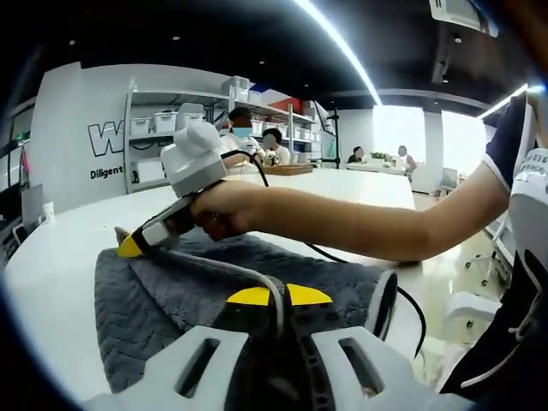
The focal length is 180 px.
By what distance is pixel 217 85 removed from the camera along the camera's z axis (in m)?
2.670

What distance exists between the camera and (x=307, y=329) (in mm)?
61

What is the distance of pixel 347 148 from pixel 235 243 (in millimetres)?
5691

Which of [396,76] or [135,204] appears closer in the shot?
[135,204]

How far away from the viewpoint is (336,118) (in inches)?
77.30

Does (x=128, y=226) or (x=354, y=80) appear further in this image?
(x=354, y=80)

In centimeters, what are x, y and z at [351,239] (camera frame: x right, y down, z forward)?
(8.1, 3.8, 18.7)

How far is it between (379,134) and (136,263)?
5.841 m

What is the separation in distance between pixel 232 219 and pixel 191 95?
2.599 metres

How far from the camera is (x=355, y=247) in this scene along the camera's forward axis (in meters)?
0.192

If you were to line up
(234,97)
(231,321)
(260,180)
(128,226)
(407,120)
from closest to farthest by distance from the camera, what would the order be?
(231,321), (128,226), (260,180), (234,97), (407,120)

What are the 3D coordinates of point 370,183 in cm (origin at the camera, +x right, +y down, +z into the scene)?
(49.0, -11.1, 87.7)

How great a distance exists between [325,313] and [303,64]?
3865 millimetres

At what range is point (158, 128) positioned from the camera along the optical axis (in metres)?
1.673

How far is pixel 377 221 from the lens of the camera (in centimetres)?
18.6

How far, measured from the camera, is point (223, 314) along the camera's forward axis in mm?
70

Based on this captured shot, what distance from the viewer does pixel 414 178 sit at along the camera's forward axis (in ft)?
13.495
